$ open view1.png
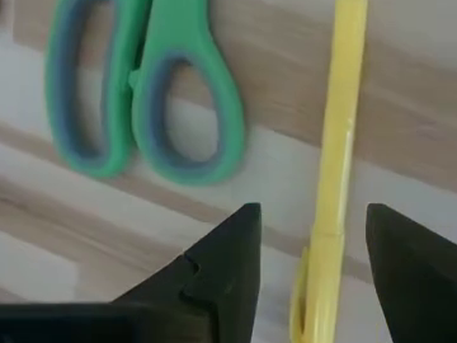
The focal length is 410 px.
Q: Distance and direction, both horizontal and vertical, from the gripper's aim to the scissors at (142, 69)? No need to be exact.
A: left 54 mm and up 33 mm
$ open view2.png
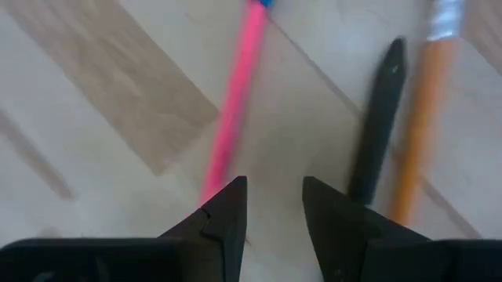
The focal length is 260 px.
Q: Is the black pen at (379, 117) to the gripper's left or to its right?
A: right
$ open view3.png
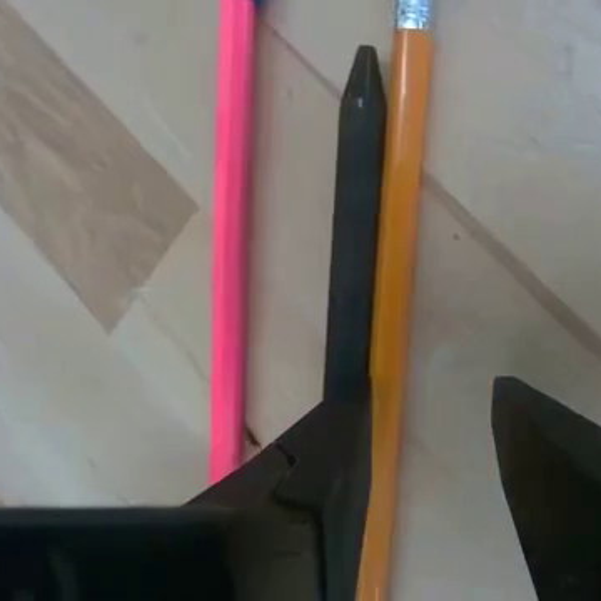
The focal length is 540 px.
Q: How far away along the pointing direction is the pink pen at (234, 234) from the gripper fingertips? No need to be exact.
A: 31 mm
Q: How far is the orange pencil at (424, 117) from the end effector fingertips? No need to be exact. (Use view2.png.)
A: 65 mm
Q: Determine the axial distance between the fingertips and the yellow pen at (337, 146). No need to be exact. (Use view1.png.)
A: 29 mm
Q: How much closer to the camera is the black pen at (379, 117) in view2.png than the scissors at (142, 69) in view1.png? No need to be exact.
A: 33 mm
